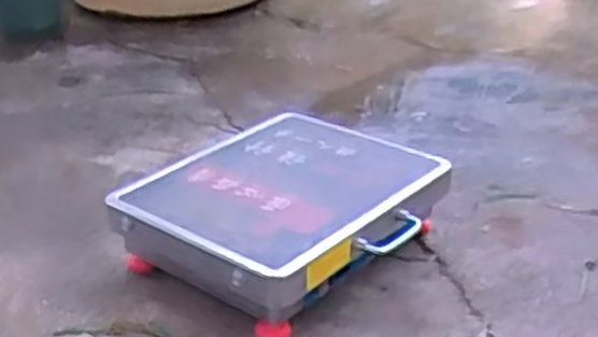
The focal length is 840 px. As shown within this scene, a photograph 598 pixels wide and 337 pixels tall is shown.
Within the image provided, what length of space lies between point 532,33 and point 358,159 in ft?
3.380

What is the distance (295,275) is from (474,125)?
745 mm

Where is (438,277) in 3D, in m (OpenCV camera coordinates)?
(0.187, 0.147, 1.150)

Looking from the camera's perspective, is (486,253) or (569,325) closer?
(569,325)

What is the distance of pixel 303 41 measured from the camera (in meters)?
1.914

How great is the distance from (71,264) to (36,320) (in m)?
0.117

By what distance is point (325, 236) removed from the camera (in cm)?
101.9

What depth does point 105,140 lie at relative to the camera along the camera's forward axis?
59.10 inches

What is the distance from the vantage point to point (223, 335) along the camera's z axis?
3.366ft

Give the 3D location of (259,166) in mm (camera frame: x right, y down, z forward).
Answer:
(-57, -3, 1204)

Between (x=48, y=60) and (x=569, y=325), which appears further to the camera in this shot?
(x=48, y=60)

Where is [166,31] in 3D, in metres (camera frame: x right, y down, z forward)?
(-0.317, -0.326, 1.991)

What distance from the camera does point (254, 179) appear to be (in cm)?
116.9

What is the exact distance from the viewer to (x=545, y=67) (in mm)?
1975

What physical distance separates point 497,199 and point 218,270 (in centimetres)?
53.5

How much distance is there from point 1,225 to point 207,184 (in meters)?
0.327

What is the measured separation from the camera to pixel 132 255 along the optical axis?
1125 millimetres

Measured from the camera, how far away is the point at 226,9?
203.2 centimetres

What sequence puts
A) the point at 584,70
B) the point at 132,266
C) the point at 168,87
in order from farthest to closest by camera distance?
the point at 584,70 → the point at 168,87 → the point at 132,266

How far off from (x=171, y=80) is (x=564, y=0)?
117.0cm

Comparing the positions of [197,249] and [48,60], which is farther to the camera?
[48,60]

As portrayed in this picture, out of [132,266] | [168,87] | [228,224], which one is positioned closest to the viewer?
[228,224]

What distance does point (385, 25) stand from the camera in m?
2.240
